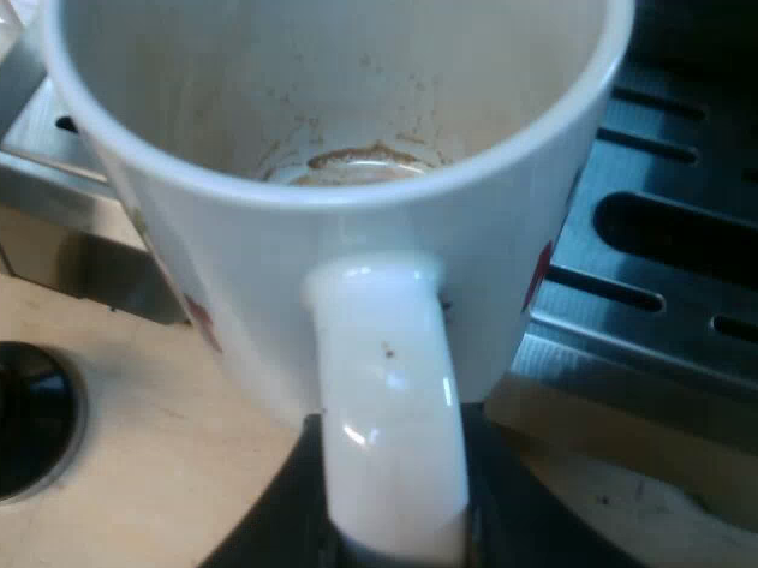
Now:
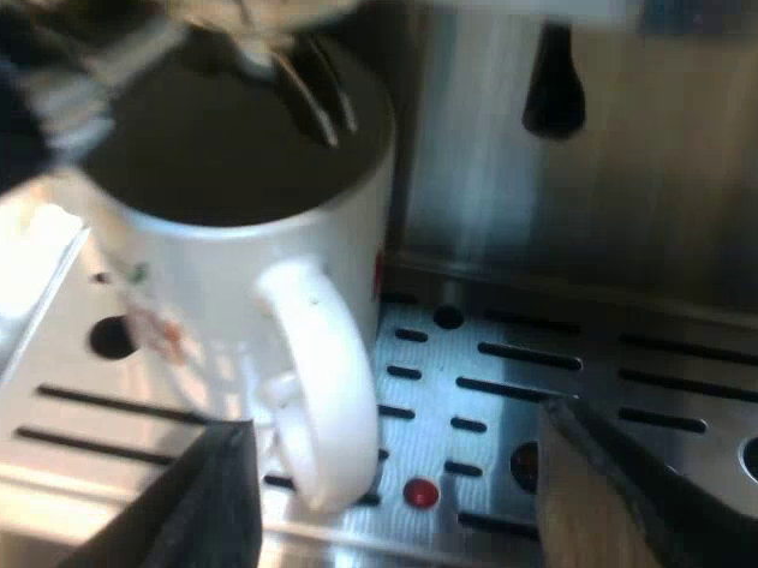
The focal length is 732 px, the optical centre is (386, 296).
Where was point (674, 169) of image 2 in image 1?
out of view
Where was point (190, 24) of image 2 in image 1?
out of view
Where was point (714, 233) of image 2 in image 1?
out of view
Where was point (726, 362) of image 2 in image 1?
out of view
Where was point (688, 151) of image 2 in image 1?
out of view
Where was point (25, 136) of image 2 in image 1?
out of view
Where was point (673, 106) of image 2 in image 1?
out of view
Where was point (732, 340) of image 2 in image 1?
out of view
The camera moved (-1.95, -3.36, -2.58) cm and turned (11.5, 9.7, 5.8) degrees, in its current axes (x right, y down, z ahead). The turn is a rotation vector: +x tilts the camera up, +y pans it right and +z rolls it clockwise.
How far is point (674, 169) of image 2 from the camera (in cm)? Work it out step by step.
Match in image 1: out of view, so can't triangulate
Depth by eye ≈ 22.1 cm
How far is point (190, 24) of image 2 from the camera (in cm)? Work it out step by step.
Match in image 1: out of view, so can't triangulate
Depth by eye ≈ 12.9 cm
